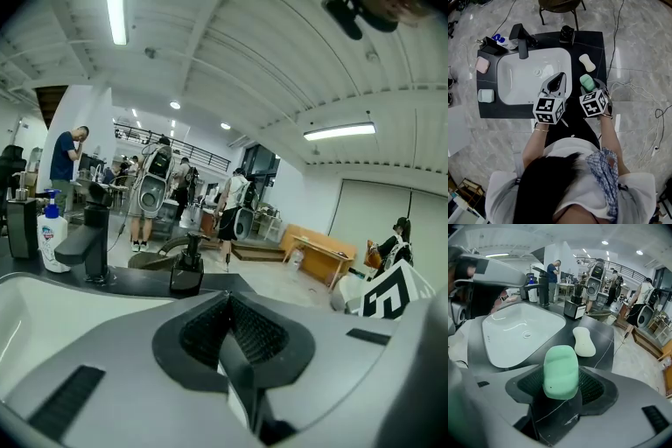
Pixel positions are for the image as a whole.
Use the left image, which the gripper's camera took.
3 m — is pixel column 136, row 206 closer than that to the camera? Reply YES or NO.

YES

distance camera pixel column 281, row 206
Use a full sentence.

From the look of it, pixel column 281, row 206 is 4.11 m from the camera.

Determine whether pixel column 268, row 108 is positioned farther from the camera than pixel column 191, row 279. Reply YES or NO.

YES

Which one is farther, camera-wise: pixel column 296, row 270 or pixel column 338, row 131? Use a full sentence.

Out of pixel column 296, row 270 and pixel column 338, row 131, the one further from the camera is pixel column 296, row 270.

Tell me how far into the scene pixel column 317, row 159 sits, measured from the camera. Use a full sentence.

Measured from the camera, pixel column 317, row 159 is 2.86 m away.

